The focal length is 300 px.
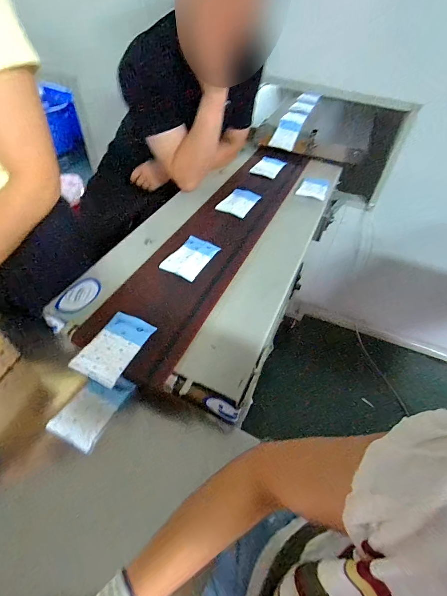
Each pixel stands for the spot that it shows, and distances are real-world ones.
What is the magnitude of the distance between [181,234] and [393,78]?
0.833 m

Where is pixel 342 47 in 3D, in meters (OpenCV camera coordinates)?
(0.436, -0.920, 1.107)

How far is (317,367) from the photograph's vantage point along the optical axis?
157.7 cm

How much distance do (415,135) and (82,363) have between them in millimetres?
1075

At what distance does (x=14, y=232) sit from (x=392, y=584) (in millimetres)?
573

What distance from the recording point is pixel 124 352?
0.524 m

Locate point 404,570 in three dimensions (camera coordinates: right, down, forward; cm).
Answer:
(11.8, 17.7, 19.9)

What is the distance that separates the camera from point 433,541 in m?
0.191

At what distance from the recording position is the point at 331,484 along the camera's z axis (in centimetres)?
30.4

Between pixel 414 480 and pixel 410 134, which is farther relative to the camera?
pixel 410 134

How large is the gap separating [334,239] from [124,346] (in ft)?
3.872

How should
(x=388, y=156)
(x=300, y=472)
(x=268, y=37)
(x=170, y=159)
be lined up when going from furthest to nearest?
(x=388, y=156) → (x=170, y=159) → (x=268, y=37) → (x=300, y=472)

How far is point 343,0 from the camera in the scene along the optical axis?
105.1 centimetres

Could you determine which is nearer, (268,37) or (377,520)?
(377,520)

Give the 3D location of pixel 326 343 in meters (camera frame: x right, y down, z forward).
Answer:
(0.534, 0.235, 1.569)

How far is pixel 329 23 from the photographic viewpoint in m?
1.136

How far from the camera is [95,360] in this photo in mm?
507

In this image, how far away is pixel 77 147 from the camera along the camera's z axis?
4.926 feet

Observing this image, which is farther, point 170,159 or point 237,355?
point 170,159

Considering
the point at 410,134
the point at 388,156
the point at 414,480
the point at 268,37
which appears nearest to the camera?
the point at 414,480

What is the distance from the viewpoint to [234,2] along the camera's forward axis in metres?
0.626

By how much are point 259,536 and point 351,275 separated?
1325 millimetres

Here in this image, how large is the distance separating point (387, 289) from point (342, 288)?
255mm
